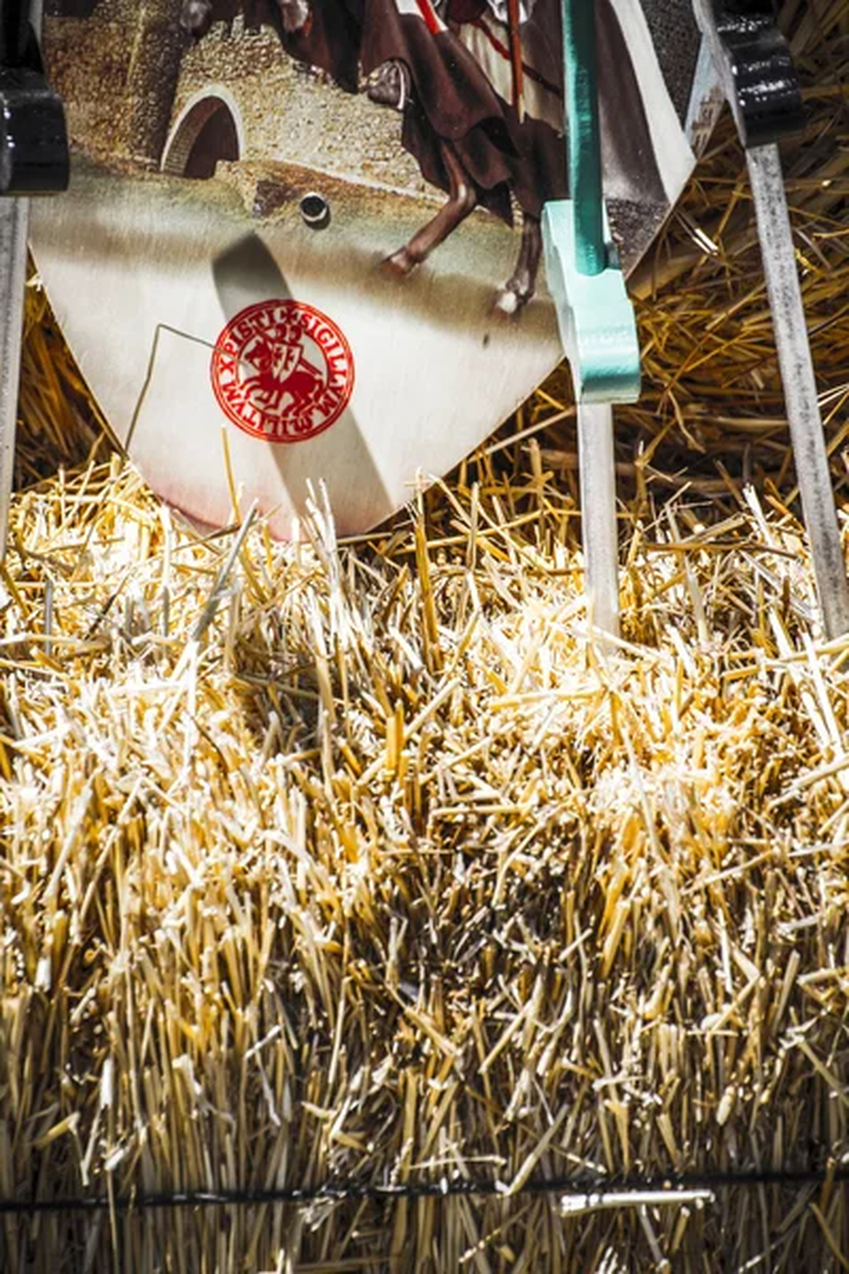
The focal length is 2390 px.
Let me know the depth of the red circular sticker at (283, 372). Give it in metres. -> 1.030
I need the width of the red circular sticker at (283, 372). Give it in metres. -> 0.062
